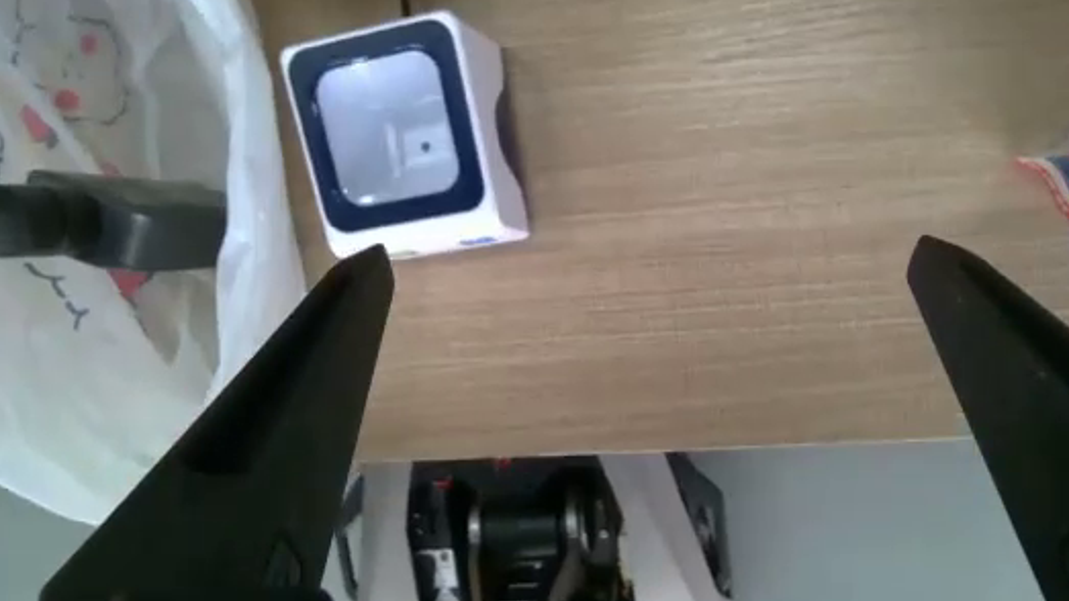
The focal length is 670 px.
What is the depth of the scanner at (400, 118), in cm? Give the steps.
Real size ≈ 10.9 cm
Edge pixels: (384, 22), (423, 254)
Apparent size = √((423 - 384)² + (254 - 22)²) = 235 px
Distance = focal length × real size / apparent size = 670 × 10.9 / 235 = 31.1 cm
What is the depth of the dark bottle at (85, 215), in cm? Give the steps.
Real size ≈ 4.2 cm
Edge pixels: (81, 260), (89, 175)
Apparent size = √((89 - 81)² + (260 - 175)²) = 85 px
Distance = focal length × real size / apparent size = 670 × 4.2 / 85 = 33.1 cm
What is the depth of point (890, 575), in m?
1.14
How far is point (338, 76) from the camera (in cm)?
31.3
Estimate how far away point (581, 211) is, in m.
0.36
